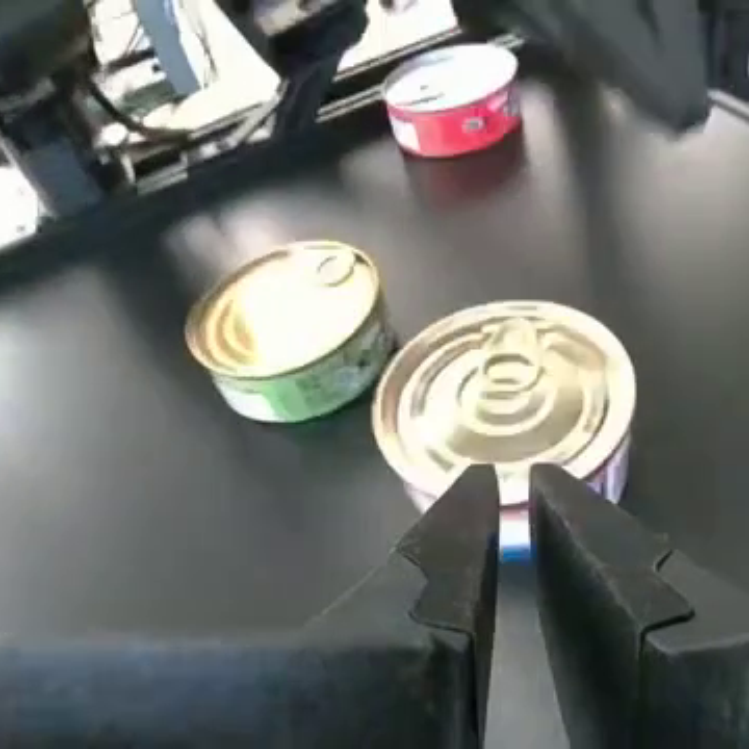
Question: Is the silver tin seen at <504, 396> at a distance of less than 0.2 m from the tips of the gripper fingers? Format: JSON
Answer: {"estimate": true}

